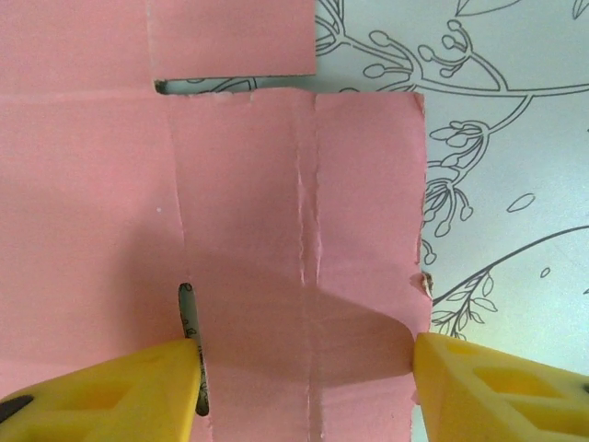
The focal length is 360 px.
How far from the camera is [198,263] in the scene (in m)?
0.088

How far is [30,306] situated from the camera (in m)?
0.094

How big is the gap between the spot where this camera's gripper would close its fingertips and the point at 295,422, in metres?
0.021

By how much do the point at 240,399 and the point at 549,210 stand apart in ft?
0.303

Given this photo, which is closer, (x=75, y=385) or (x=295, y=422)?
(x=75, y=385)

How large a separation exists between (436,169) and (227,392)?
79mm

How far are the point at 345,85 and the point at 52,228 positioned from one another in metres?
0.079

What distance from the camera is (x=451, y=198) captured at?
86mm

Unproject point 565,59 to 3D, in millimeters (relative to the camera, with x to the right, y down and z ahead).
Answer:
(59, -36, 78)

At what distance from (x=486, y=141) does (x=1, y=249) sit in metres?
0.123

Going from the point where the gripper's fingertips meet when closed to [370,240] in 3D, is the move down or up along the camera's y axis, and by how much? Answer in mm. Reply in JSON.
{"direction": "up", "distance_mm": 30}

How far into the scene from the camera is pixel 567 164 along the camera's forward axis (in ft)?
0.273

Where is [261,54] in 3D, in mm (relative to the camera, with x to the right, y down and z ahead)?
(-8, -37, 79)

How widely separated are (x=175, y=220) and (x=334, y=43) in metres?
0.055

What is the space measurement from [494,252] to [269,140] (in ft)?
0.203

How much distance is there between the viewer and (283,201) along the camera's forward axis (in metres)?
0.081

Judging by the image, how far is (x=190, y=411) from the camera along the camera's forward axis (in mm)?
88

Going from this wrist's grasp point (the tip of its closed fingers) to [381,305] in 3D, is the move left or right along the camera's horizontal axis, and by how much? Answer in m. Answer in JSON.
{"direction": "right", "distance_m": 0.019}

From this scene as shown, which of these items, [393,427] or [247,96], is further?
[393,427]

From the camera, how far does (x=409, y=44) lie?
0.257 ft

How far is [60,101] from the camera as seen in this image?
0.266ft

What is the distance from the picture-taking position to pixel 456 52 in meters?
0.078

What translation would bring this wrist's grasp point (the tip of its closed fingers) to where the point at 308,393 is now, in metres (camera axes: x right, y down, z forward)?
(0.001, 0.012, 0.002)

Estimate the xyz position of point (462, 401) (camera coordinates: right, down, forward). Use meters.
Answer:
(0.031, 0.033, 0.066)
